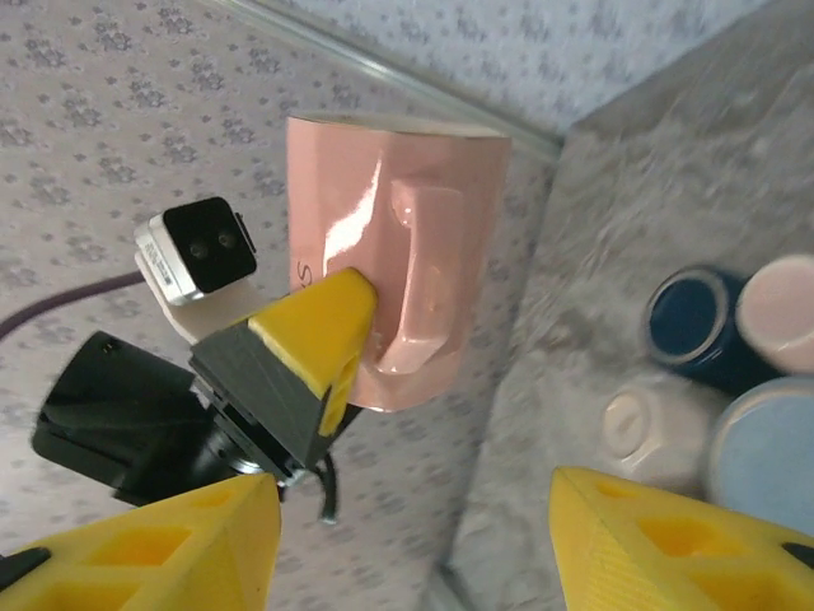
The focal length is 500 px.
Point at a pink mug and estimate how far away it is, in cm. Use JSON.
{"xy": [394, 196], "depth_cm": 15.1}
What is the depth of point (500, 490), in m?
0.666
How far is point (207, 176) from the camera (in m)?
0.711
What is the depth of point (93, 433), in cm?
25.6
